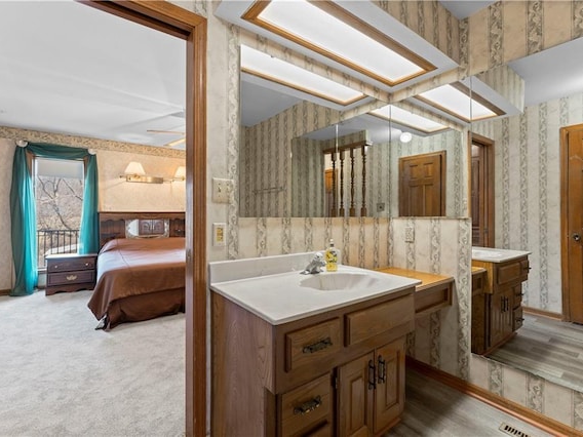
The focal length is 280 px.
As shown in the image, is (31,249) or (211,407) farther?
(31,249)

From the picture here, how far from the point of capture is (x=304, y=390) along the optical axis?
109cm

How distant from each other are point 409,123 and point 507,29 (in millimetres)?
739

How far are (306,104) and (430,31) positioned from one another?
0.84 m

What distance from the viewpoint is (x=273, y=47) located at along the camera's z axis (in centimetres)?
162

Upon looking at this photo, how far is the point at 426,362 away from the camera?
2.18m

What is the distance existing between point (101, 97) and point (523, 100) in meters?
3.94

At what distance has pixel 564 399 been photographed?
5.24 feet

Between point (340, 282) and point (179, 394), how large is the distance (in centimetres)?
136

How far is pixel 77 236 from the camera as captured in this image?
16.3 ft

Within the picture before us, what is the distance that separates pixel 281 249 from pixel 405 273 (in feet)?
3.36

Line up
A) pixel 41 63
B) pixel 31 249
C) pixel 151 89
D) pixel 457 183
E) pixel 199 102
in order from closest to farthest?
pixel 199 102 → pixel 457 183 → pixel 41 63 → pixel 151 89 → pixel 31 249

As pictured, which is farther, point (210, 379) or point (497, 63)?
point (497, 63)

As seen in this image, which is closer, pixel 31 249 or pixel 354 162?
pixel 354 162

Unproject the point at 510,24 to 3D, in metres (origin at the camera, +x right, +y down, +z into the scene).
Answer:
(1.33, -1.18, 1.79)

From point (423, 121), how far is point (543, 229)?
1037mm

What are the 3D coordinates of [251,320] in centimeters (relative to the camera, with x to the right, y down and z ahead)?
(-16, 40, 110)

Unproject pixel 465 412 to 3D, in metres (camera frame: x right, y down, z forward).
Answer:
(1.03, 1.16, 1.74)

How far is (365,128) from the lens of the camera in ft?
7.24

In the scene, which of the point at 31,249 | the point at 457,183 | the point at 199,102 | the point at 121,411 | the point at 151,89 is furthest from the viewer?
the point at 31,249

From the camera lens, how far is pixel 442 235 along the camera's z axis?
2.09 metres

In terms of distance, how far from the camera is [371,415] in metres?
1.40

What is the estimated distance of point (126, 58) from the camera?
2.41m
